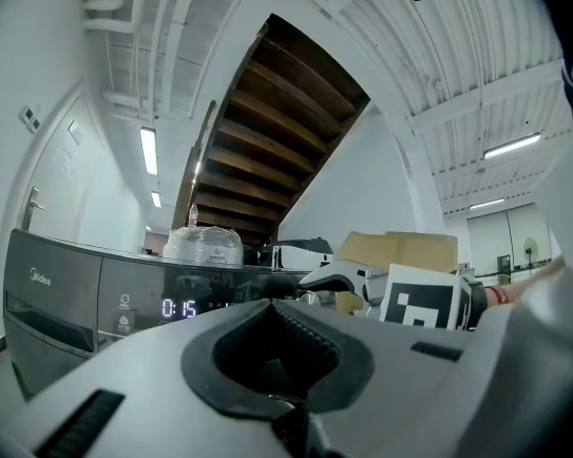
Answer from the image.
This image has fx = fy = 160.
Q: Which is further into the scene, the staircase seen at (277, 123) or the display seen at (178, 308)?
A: the staircase
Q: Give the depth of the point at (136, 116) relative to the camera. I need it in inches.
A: approximately 42.9 in
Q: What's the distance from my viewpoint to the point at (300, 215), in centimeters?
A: approximately 206.5 cm
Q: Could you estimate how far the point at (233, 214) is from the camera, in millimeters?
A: approximately 2003 mm
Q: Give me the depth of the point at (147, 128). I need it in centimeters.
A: approximately 124.8 cm
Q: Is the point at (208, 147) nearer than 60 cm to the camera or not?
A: nope
